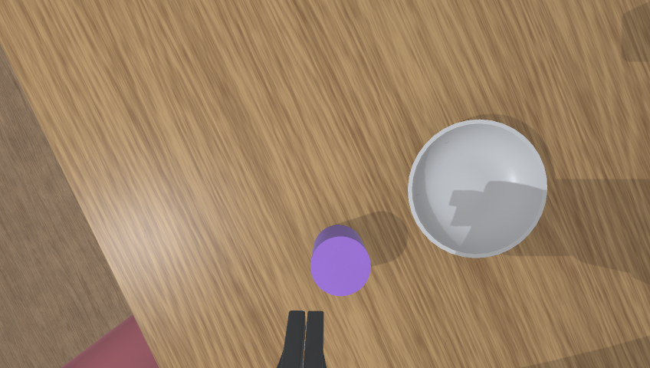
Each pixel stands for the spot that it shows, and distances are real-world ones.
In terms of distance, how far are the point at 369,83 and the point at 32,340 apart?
5.057ft

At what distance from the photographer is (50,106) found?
0.260 meters

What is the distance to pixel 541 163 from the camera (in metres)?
0.234

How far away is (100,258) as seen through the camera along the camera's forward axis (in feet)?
3.765

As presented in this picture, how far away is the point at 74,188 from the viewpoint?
263mm

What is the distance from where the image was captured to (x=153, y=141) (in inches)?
10.27

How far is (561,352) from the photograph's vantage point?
0.266m

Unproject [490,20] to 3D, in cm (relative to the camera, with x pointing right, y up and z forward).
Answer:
(12.8, 12.7, 25.4)

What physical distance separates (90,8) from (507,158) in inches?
13.52

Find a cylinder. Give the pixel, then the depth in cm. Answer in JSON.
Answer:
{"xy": [339, 261], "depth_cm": 21.9}

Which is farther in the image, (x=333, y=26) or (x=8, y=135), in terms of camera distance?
(x=8, y=135)

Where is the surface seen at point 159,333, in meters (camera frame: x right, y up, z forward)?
(-0.136, -0.123, 0.269)

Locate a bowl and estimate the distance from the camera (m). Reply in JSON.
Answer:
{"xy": [477, 188], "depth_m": 0.256}

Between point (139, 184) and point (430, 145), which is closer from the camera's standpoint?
point (430, 145)

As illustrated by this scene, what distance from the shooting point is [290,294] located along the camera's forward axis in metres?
0.266

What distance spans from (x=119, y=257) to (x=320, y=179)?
6.89 inches

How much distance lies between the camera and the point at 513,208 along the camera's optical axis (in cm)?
25.0

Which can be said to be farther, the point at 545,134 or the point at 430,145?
the point at 545,134

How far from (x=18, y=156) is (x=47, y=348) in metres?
0.686
